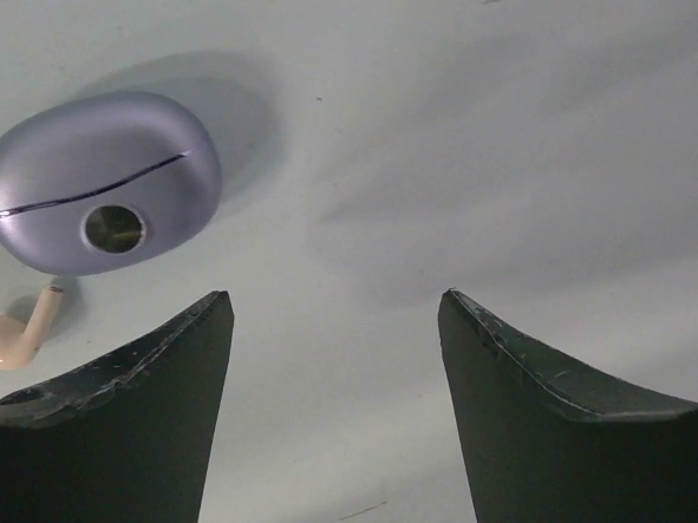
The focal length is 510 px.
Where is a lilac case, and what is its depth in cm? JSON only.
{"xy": [99, 181], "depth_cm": 13.2}
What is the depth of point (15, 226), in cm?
13.1
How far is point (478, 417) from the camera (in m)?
0.108
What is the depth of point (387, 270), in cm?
19.9
